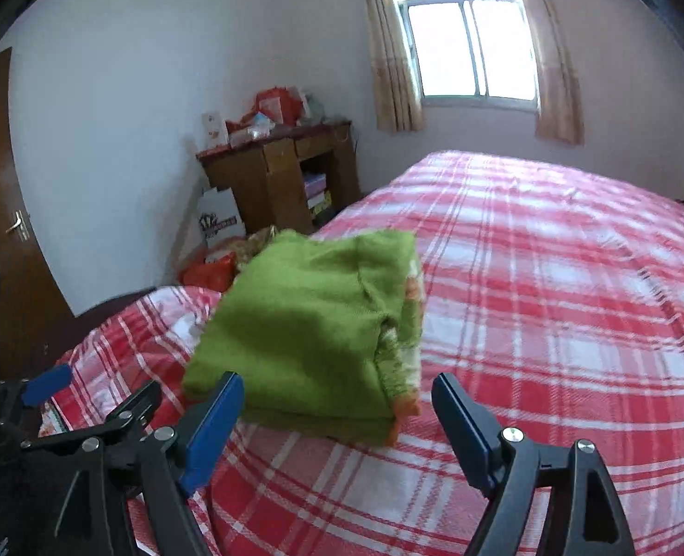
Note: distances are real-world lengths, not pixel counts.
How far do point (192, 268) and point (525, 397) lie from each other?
175.4 centimetres

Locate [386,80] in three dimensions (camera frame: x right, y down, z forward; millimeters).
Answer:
(349, -1546, 1812)

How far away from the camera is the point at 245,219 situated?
175.7cm

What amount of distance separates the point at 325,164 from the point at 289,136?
21.65 inches

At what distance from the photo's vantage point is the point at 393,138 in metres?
2.140

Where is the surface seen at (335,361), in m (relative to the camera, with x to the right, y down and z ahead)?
(-0.005, 0.062, 0.205)

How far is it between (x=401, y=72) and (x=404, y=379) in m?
2.294

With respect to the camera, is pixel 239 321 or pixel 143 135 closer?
pixel 239 321

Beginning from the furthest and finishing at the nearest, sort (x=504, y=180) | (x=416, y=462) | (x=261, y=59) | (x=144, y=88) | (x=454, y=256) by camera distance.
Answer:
(x=261, y=59), (x=144, y=88), (x=504, y=180), (x=454, y=256), (x=416, y=462)

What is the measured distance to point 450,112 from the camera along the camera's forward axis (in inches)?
71.88

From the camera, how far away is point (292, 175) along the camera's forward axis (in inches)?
66.62

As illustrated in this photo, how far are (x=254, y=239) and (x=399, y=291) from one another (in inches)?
57.41

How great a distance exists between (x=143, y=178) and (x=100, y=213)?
0.344 meters

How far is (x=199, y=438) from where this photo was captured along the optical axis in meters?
0.074

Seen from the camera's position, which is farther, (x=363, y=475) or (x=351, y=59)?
(x=351, y=59)

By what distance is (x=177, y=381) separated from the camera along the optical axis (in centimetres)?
24.1

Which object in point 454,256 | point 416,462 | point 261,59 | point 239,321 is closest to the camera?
point 416,462

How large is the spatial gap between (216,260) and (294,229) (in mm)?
532

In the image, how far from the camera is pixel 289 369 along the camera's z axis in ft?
0.719

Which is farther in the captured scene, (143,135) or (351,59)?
(351,59)

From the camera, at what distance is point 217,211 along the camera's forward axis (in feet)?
5.589

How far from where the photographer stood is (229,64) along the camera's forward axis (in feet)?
5.344

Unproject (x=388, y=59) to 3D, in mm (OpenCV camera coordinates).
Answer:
(362, -1700, 1701)
